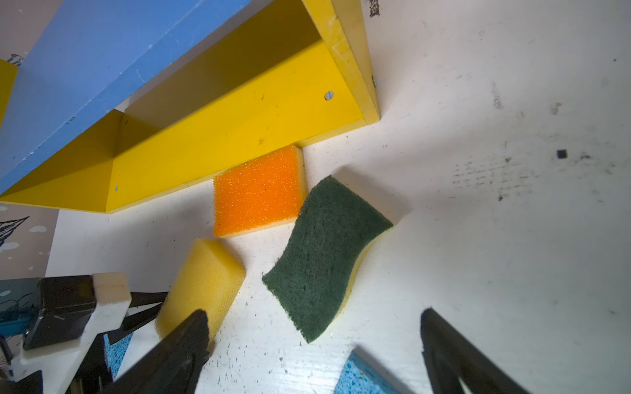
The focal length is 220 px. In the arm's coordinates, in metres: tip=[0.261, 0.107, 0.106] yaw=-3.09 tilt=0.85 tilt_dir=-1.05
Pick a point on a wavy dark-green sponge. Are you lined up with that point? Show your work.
Wavy dark-green sponge: at (324, 255)
Where the gripper would land, going straight down: (371, 293)
Offset right in the image ≈ -0.030 m
Offset up in the image ≈ 0.028 m
Image right, in the arm's axes = (cos(yaw), sin(yaw)) = (cos(-3.09), sin(-3.09)) = (-0.999, -0.052)
Image up, in the arm's axes = (-sin(yaw), cos(yaw)) = (0.052, -0.999)
Move = offset right · image right + offset up · image up = -0.030 · (-0.999, -0.052) + 0.028 · (0.052, -0.999) = (0.031, -0.026) m
New position = tip + move = (0.261, 0.107) + (0.031, -0.026) = (0.292, 0.081) m
Length of the move = √(0.031² + (-0.026)²) = 0.040 m
Lined up (within 0.02 m)? 0.040 ≥ 0.02, so no
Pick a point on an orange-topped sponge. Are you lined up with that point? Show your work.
Orange-topped sponge: at (256, 190)
Where the gripper would land, going straight down: (371, 293)
Offset right in the image ≈ -0.110 m
Offset up in the image ≈ 0.090 m
Image right, in the arm's axes = (cos(yaw), sin(yaw)) = (cos(-3.09), sin(-3.09)) = (-0.999, -0.052)
Image up, in the arm's axes = (-sin(yaw), cos(yaw)) = (0.052, -0.999)
Move = offset right · image right + offset up · image up = -0.110 · (-0.999, -0.052) + 0.090 · (0.052, -0.999) = (0.115, -0.084) m
New position = tip + move = (0.261, 0.107) + (0.115, -0.084) = (0.376, 0.023) m
Length of the move = √(0.115² + (-0.084)²) = 0.142 m
Lined up (within 0.02 m)? 0.142 ≥ 0.02, so no
